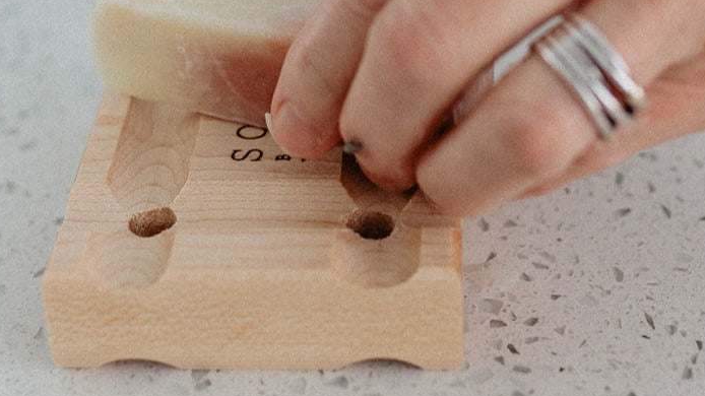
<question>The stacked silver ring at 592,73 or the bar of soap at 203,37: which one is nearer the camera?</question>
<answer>The stacked silver ring.</answer>
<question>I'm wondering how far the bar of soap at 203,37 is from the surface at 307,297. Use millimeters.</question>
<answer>Roughly 66 mm.</answer>
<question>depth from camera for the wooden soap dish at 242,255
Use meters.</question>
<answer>Roughly 0.35 m.</answer>
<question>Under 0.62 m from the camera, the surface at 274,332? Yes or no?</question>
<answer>Yes.</answer>
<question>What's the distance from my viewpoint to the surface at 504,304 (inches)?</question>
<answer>Roughly 15 in.</answer>
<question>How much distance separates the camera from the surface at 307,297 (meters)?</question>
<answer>Roughly 0.35 m.</answer>
